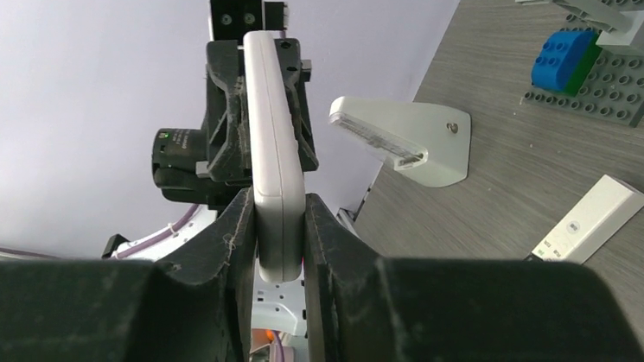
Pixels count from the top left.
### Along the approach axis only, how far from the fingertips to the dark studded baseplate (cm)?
around 18.8cm

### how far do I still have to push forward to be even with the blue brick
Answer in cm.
around 24.8cm

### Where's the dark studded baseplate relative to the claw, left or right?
right

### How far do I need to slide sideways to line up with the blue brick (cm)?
right by 28.8cm

